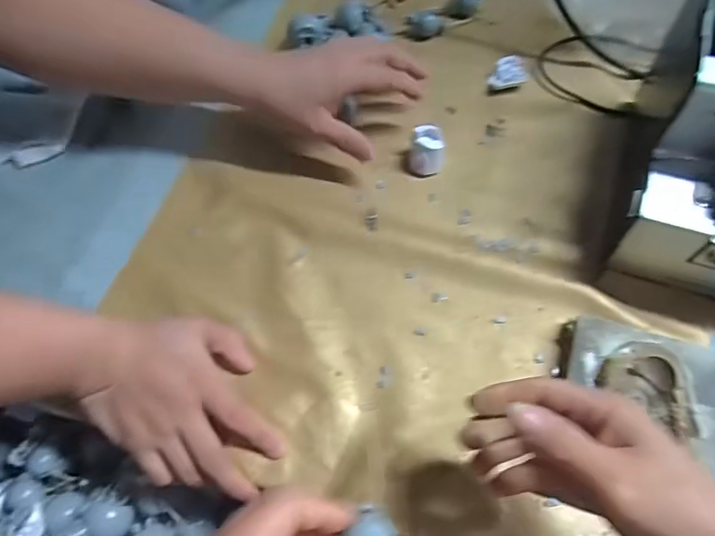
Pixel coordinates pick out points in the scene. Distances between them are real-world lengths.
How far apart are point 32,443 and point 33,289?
0.445 feet

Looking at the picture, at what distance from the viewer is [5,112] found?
1.727 ft

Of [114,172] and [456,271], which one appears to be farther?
[114,172]

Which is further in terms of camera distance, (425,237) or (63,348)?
(425,237)

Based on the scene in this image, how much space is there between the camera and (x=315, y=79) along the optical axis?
44.3cm

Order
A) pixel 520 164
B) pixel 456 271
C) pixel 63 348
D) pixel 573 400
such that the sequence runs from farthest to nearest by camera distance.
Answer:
pixel 520 164
pixel 456 271
pixel 63 348
pixel 573 400

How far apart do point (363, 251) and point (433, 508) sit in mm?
202

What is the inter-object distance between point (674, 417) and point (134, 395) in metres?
0.358

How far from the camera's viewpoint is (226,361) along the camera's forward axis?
39.5 centimetres

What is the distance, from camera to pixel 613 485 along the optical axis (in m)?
0.233

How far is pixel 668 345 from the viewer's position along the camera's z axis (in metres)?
0.369

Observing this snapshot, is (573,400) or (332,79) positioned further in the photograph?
(332,79)

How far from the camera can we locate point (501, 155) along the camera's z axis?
49.2 cm

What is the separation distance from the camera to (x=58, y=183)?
494mm

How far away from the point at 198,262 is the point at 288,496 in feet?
0.849

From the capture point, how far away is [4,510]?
1.392 feet

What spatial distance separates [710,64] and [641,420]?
0.955 feet

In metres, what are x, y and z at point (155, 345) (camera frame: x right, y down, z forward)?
(-0.143, 0.055, 0.376)

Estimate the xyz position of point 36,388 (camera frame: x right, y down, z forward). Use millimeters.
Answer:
(-200, 75, 331)

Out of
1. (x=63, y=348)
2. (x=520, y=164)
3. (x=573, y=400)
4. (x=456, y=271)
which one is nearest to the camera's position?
(x=573, y=400)

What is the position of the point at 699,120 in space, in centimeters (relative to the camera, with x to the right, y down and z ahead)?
(22.8, -9.8, 35.4)

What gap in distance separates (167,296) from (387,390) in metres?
0.195

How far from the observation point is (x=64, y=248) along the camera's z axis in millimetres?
457
